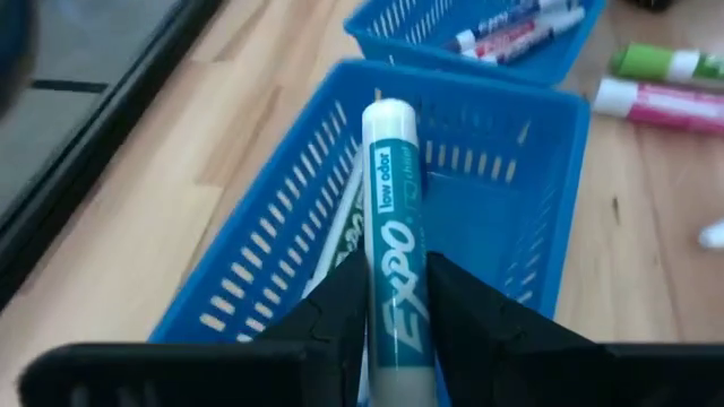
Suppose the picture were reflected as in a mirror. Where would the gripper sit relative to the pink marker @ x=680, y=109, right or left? Right
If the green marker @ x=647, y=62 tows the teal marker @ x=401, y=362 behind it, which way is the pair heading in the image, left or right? Right
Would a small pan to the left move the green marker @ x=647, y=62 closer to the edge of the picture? Yes
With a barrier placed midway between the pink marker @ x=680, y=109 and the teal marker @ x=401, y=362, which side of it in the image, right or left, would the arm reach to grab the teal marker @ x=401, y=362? Left
